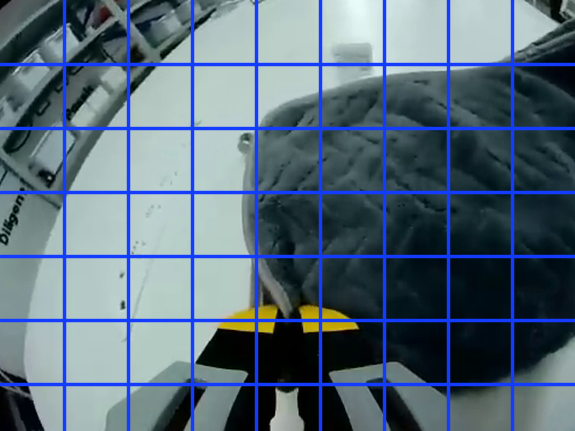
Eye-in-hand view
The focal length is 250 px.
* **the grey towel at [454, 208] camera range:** 4in
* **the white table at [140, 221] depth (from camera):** 9in
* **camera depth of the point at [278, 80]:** 10in
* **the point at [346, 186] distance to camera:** 5in
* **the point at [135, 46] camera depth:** 75in
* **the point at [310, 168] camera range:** 5in
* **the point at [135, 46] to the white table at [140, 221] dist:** 117in
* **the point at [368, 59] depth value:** 8in
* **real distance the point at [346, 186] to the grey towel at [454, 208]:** 2in
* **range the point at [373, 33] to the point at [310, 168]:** 10in
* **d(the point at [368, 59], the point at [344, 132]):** 6in
